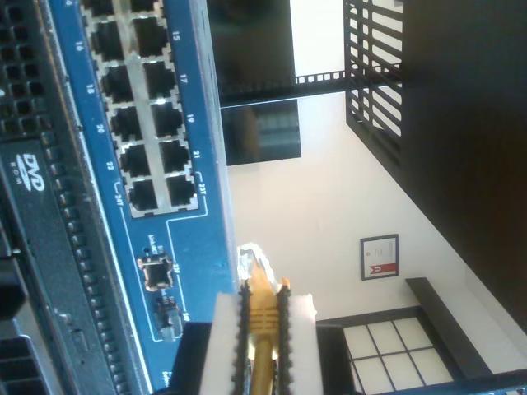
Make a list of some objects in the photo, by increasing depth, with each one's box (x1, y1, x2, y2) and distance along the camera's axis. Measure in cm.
- blue network switch: [49, 0, 237, 390], 17.2 cm
- window: [326, 307, 460, 395], 375.9 cm
- framed certificate: [361, 235, 399, 281], 407.9 cm

